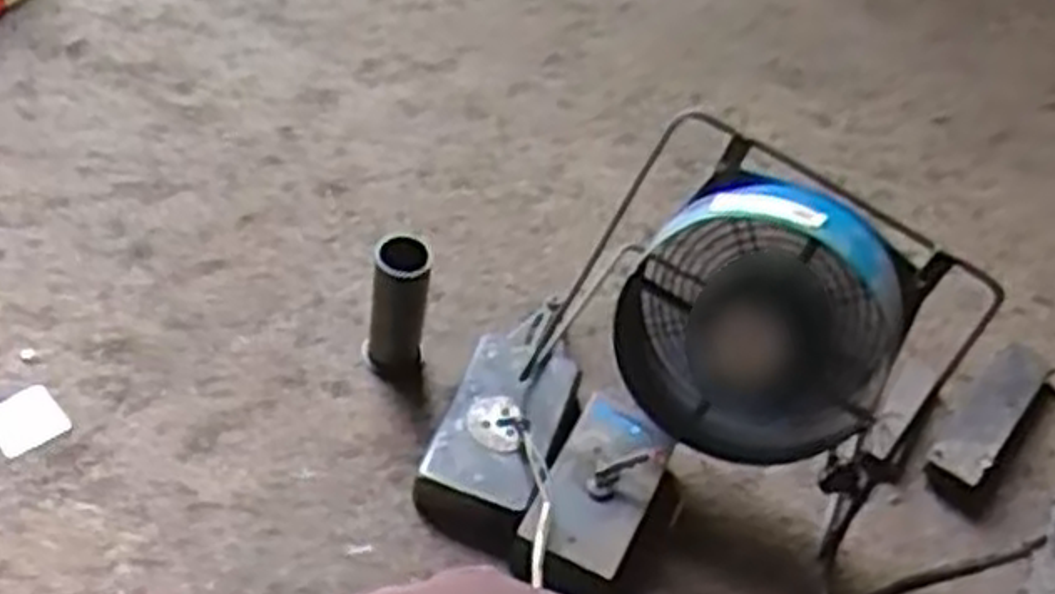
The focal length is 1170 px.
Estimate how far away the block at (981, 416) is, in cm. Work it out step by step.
Opposite edges: (1029, 347), (946, 476)
True span ≈ 13.9 cm
Apparent span = sqrt((1029 - 946)^2 + (476 - 347)^2) = 153 px
Depth = focal length * true span / apparent span = 1170 * 13.9 / 153 = 106.3 cm
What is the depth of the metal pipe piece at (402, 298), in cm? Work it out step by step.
Opposite edges: (405, 234), (391, 378)
True span ≈ 12.6 cm
Apparent span = sqrt((405 - 391)^2 + (378 - 234)^2) = 145 px
Depth = focal length * true span / apparent span = 1170 * 12.6 / 145 = 101.7 cm
